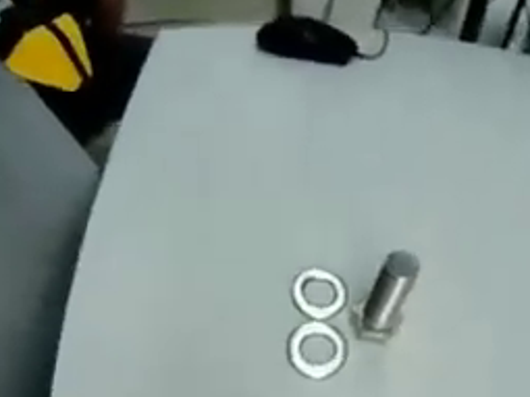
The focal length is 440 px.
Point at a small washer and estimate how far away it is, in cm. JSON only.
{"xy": [310, 277], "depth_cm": 29.2}
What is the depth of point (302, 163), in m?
0.354
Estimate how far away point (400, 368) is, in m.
0.257
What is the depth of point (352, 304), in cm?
27.9
